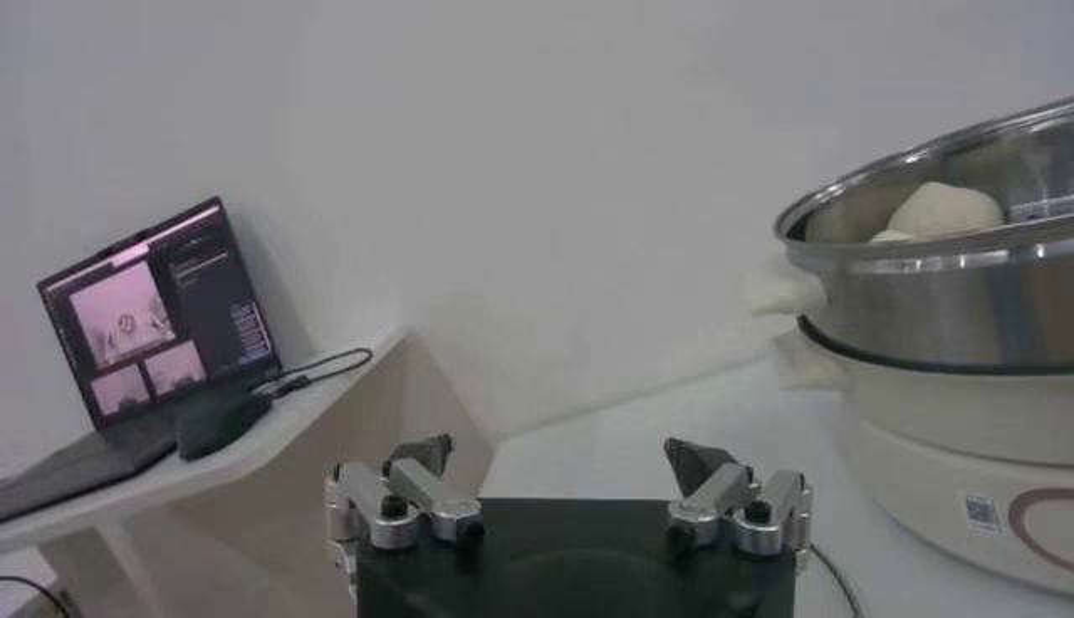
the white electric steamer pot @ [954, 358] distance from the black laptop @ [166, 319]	90.6 centimeters
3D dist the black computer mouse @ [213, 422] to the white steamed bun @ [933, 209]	63.7 centimeters
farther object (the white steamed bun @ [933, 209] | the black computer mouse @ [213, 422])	the black computer mouse
